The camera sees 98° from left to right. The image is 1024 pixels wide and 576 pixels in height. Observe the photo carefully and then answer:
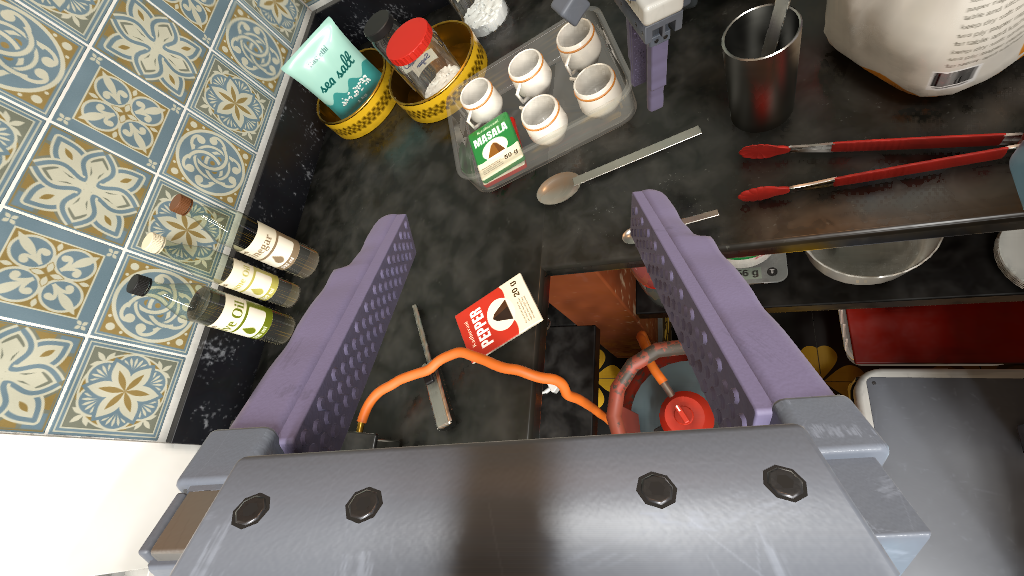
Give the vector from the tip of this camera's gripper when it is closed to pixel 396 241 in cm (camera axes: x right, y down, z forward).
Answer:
(-4.1, 0.8, -1.6)

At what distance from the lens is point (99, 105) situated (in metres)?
0.745

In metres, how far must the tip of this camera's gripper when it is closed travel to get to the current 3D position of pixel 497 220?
0.605

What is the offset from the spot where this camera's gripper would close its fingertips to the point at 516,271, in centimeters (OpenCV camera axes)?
(0.4, -0.2, 54.2)

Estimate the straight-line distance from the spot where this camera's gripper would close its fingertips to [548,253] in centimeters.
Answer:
53.0

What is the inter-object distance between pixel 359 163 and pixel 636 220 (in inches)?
38.55

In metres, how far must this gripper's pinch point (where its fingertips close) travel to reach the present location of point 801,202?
0.523

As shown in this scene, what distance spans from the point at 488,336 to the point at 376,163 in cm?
52.7

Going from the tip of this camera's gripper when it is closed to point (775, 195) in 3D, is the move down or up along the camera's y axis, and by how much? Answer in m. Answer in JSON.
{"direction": "up", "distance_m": 0.090}

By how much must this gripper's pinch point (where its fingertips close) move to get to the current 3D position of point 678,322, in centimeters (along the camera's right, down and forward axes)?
(4.0, 3.3, -5.1)

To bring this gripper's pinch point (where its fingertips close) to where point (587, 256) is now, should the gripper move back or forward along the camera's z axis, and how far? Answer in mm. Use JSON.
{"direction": "forward", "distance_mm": 493}

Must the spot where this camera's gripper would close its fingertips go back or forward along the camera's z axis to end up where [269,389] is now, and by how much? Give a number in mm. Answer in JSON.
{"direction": "back", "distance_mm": 74}

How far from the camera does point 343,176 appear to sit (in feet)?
3.365

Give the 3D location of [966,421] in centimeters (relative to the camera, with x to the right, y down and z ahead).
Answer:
(82.9, 24.3, 82.0)

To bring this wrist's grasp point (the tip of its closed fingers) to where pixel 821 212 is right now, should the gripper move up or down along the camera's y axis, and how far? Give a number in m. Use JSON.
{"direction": "up", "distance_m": 0.066}

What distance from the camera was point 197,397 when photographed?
823 mm

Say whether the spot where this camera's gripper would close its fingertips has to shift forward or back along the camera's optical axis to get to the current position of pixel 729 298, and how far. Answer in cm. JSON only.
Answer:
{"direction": "back", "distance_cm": 6.5}

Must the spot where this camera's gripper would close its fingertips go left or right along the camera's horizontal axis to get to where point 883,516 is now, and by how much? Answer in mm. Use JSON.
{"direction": "right", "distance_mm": 47}

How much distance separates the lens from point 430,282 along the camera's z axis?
0.786 m

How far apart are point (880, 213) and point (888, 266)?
386 mm
